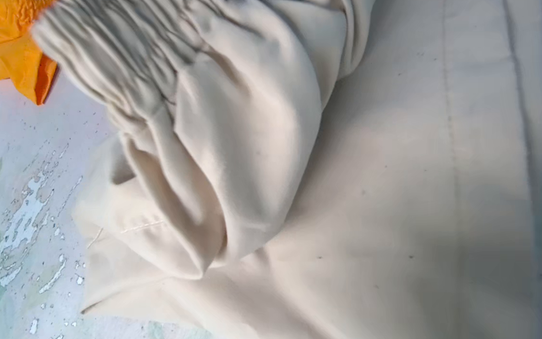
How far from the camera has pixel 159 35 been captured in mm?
122

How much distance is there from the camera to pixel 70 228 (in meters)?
0.292

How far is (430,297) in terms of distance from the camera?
149 millimetres

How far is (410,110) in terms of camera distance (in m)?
0.170

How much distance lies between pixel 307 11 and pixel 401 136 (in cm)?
7.6

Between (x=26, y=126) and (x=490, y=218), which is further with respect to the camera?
(x=26, y=126)

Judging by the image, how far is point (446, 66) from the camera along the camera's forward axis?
6.80 inches

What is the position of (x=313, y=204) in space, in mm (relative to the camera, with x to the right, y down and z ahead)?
(23, 18, 175)

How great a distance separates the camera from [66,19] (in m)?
0.111

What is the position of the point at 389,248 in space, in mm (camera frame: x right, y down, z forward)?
(57, 36, 158)

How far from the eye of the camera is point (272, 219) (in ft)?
0.467

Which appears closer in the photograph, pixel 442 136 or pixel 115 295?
pixel 442 136

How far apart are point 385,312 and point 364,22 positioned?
0.125 metres

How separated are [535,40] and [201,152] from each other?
0.564 feet

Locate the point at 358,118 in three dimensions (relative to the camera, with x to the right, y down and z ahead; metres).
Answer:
(0.047, -0.025, 0.177)

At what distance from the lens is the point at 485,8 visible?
6.98 inches

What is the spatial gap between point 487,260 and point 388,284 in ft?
0.141

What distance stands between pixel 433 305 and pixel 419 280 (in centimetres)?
1.1

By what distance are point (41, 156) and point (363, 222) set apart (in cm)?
34.5

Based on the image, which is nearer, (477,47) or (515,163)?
(515,163)

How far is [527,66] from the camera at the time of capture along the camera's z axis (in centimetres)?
16.4

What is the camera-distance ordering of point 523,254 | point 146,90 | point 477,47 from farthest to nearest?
point 477,47, point 523,254, point 146,90

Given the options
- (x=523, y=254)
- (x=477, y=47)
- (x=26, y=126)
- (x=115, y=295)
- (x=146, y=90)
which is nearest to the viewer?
(x=146, y=90)
